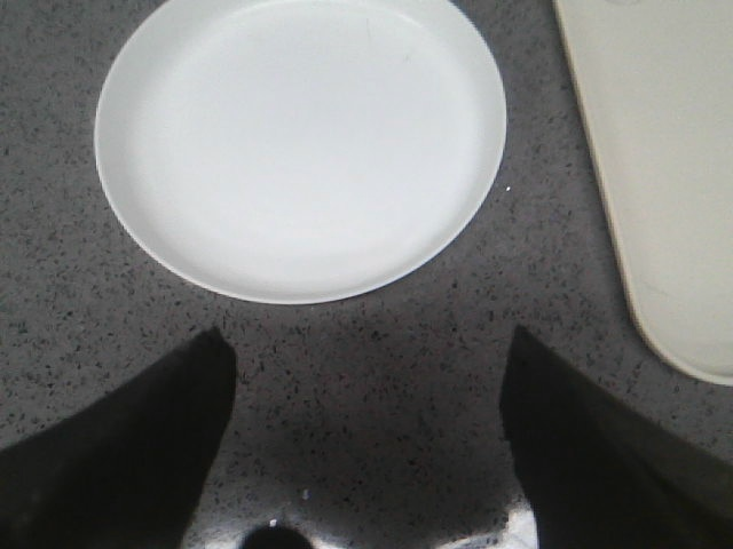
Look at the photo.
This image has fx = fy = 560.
<question>Which is at a greater distance from the camera, the plate at column 300, row 138 or the spot at column 298, row 530?</question>
<answer>the plate at column 300, row 138</answer>
<question>Which is at a greater distance from the camera, the spot at column 701, row 239 or the spot at column 146, row 372?</question>
<answer>the spot at column 701, row 239</answer>
<question>Which is at a greater distance from the camera, the spot at column 170, row 90 or the spot at column 174, row 332?</question>
<answer>the spot at column 170, row 90</answer>
<question>Which is at a greater distance from the camera, the spot at column 708, row 300 or the spot at column 1, row 169?</question>
<answer>the spot at column 1, row 169</answer>
<question>Let me check the distance from the plate at column 300, row 138 to the spot at column 1, row 169. [centimetres]</question>
<answer>~14.4cm</answer>
<question>How much distance lies between the spot at column 708, row 300 and the spot at column 298, row 530, point to point, in centimetres?</question>
<answer>~18.7cm</answer>
